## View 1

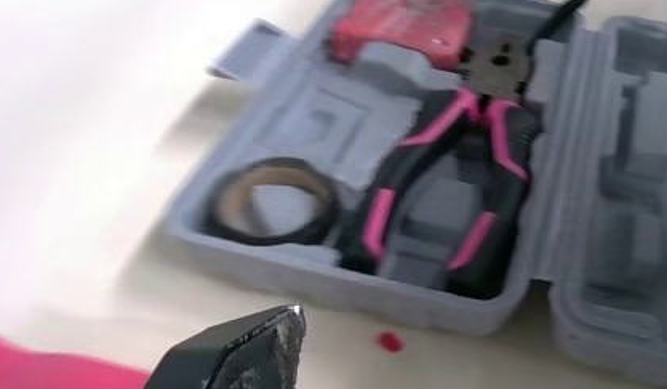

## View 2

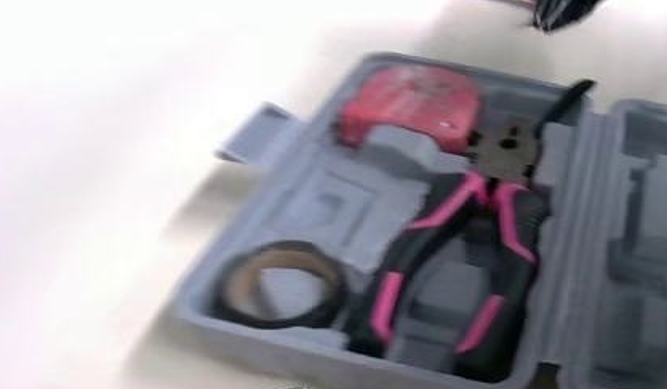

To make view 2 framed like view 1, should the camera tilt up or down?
down
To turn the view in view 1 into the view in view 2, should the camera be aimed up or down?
up
